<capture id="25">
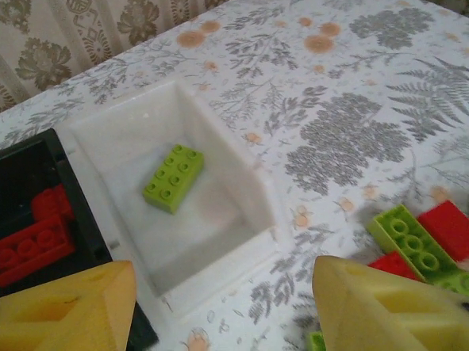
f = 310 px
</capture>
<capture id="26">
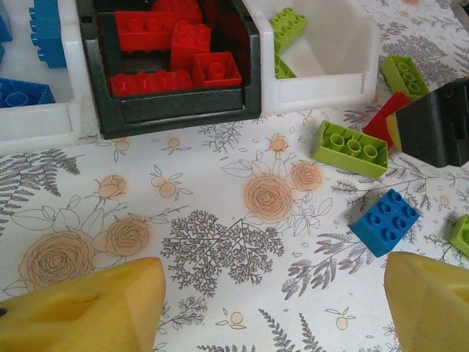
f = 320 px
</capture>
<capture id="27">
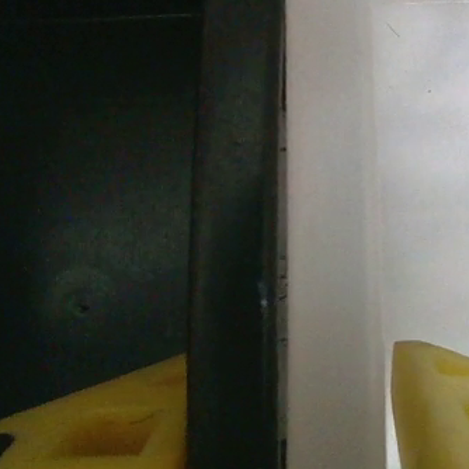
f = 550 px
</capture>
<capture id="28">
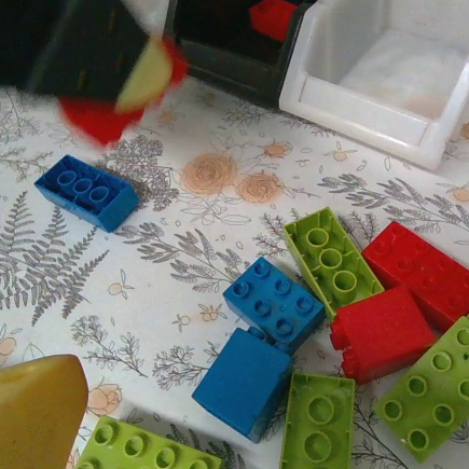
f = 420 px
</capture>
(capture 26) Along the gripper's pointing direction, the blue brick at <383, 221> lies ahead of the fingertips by 13.5 centimeters.
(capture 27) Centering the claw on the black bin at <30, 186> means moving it 7.4 centimeters left and 0.5 centimeters up.
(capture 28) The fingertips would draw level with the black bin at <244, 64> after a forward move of 26.6 centimeters.
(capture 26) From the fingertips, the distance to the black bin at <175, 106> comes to 17.4 centimeters.
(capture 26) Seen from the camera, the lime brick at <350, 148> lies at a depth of 28.1 centimeters.
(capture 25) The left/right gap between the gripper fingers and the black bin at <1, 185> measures 18.3 centimeters left.
